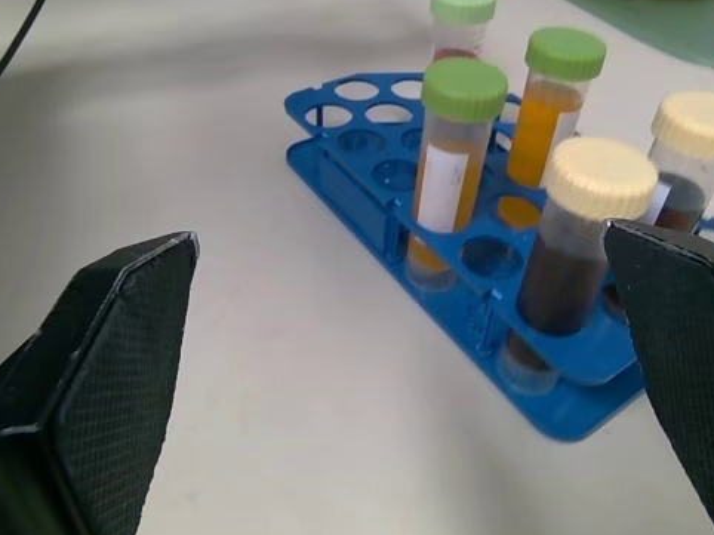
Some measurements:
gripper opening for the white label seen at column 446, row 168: 16 mm
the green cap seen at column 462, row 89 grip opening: 34 mm
